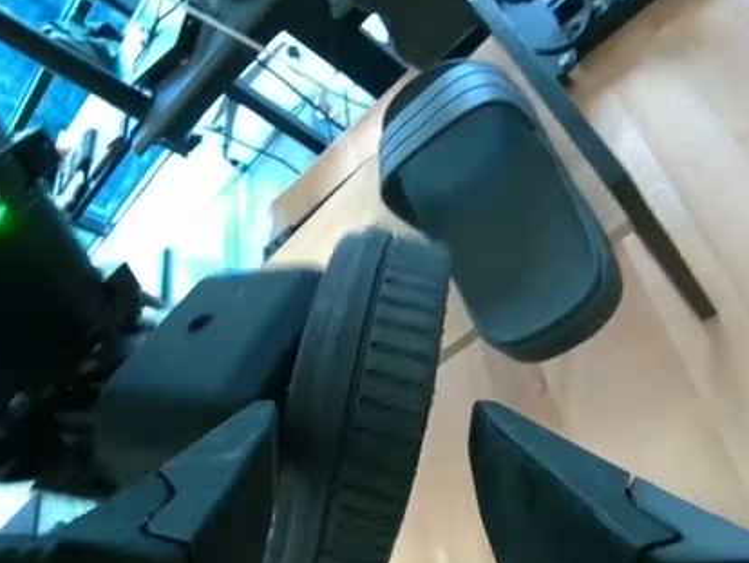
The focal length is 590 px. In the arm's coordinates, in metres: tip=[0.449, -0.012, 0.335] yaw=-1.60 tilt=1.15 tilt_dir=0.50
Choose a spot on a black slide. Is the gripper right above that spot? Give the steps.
Black slide: at (362, 428)
Spot straight below the gripper: (377, 426)
Gap right in the picture ≈ -0.001 m
Gap up in the picture ≈ 0.000 m
Picture right, in the arm's axes = (cos(yaw), sin(yaw)) = (cos(-1.60), sin(-1.60)) = (-0.029, -1.000)
Picture up, in the arm's axes = (-sin(yaw), cos(yaw)) = (1.000, -0.029)
Move = gap right · picture right + gap up · picture up = -0.001 · (-0.029, -1.000) + 0.000 · (1.000, -0.029) = (0.000, 0.001) m
New position = tip + move = (0.449, -0.012) + (0.000, 0.001) = (0.449, -0.011) m
Distance to move = √(0.000² + 0.001²) = 0.001 m
Lined up (within 0.02 m)? 0.001 < 0.02, so yes
